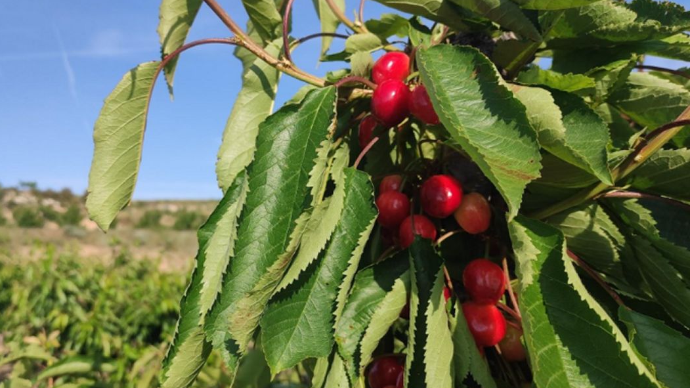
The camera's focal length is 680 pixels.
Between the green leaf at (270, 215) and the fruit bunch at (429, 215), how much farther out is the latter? The fruit bunch at (429, 215) sits 2.3 inches further back.
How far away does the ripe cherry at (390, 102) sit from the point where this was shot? I'd estimate 13.3 inches.
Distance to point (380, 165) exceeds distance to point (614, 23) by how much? Looks like 2.7 inches.
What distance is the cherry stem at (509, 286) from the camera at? It's 13.2 inches away.
